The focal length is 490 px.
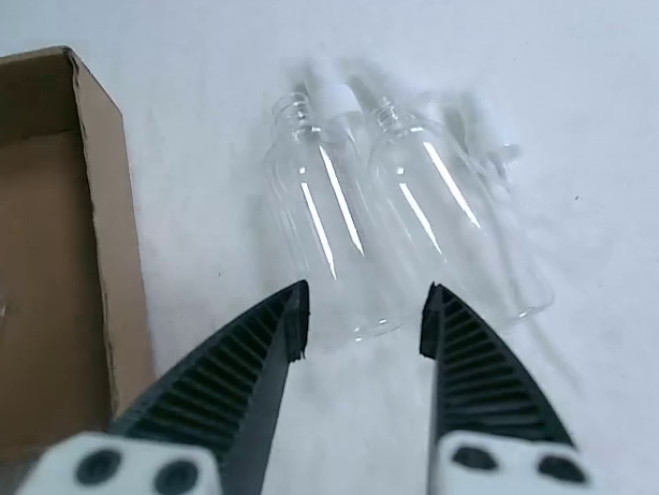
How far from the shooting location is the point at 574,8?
0.270 metres

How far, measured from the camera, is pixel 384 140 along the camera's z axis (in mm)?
246

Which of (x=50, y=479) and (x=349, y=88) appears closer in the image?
(x=50, y=479)

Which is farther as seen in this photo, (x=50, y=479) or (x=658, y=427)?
(x=658, y=427)

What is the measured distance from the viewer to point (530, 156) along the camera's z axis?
0.800 feet

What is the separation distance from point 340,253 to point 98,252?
104 millimetres

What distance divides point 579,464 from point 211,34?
26.9 centimetres

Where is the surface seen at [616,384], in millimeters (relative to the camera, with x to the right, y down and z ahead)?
(124, 59, 214)

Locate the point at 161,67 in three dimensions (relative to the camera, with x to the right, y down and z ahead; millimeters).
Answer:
(-92, -99, 266)

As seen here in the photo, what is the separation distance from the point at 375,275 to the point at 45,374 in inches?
5.97

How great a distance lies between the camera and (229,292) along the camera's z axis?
22.6cm

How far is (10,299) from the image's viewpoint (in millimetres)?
224

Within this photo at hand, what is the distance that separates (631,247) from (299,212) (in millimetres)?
157

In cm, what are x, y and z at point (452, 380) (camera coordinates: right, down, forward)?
(2.4, 2.6, 9.8)

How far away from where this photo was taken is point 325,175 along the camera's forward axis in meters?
0.243

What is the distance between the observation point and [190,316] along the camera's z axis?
0.735 ft

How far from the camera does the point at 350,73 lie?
0.261 meters

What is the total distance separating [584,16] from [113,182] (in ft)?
0.854

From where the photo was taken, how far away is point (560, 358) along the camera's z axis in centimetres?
21.7

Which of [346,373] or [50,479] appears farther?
[346,373]

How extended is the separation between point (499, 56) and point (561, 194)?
83 millimetres
